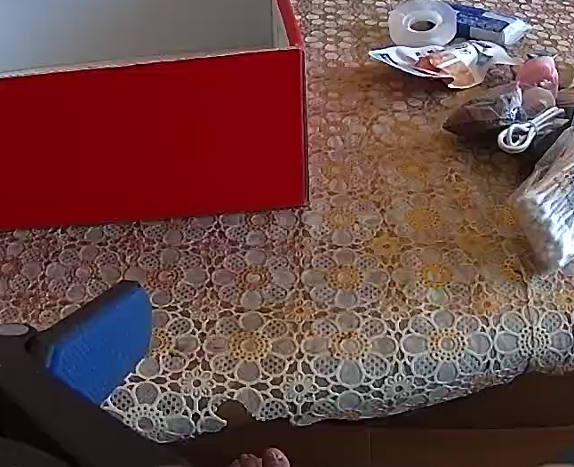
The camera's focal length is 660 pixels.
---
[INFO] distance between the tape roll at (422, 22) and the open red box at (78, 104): 0.34 meters.
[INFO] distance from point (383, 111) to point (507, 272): 0.17 meters.
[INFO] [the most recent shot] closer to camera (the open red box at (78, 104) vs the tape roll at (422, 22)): The open red box.
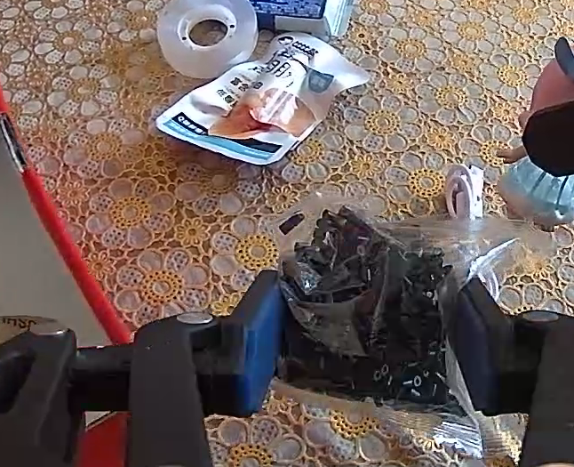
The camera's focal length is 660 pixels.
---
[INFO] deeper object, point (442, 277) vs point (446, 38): Point (446, 38).
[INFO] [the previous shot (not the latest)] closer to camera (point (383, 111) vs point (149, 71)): Point (149, 71).
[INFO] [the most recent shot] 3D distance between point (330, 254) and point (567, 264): 0.21 meters.
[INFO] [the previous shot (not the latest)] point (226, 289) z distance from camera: 0.36 meters.
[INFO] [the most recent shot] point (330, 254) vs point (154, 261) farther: Point (154, 261).
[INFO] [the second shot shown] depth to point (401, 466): 0.27 meters.
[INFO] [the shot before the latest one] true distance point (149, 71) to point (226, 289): 0.12 meters.
